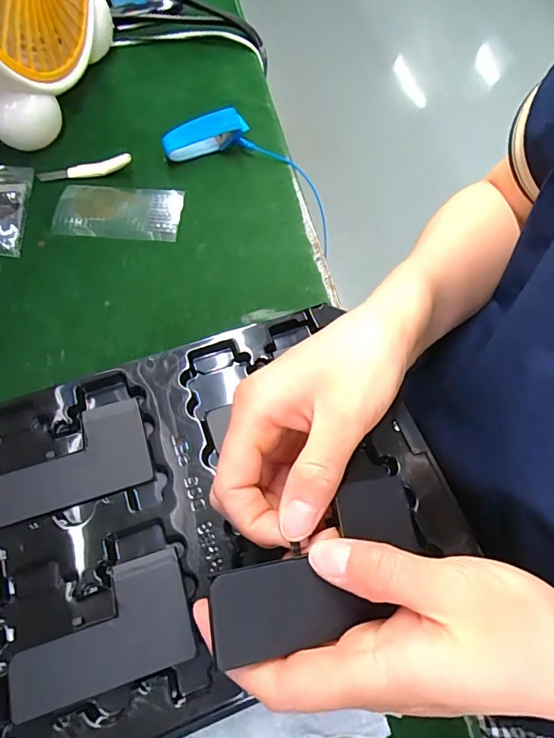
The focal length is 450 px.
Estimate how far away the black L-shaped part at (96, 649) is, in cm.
24.7
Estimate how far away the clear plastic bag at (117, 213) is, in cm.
40.5
